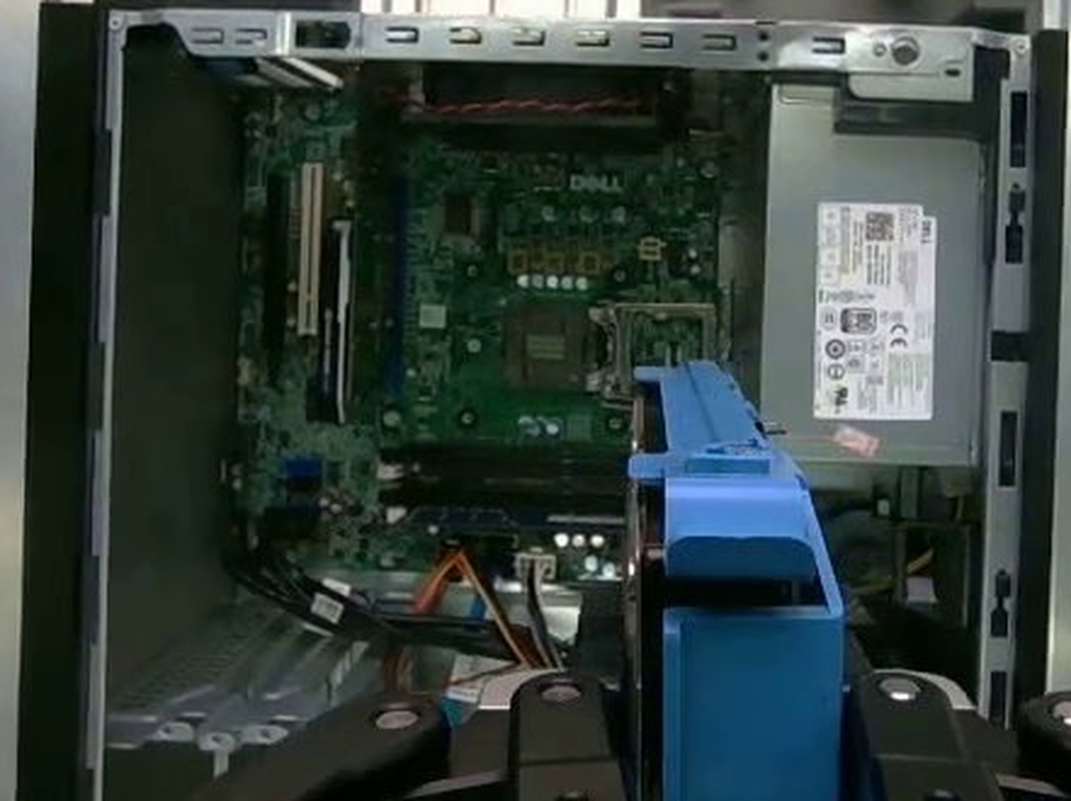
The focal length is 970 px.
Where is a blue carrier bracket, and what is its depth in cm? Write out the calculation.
Location: (756, 610)
Endpoints: (664, 603), (836, 586)
Apparent size = sqrt((836 - 664)^2 + (603 - 586)^2) = 173 px
Physical size ≈ 2.1 cm
Depth = focal length * physical size / apparent size = 970 * 2.1 / 173 = 11.8 cm
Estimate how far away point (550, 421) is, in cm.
48.8
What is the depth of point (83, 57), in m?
0.336
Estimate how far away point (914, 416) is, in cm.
34.6
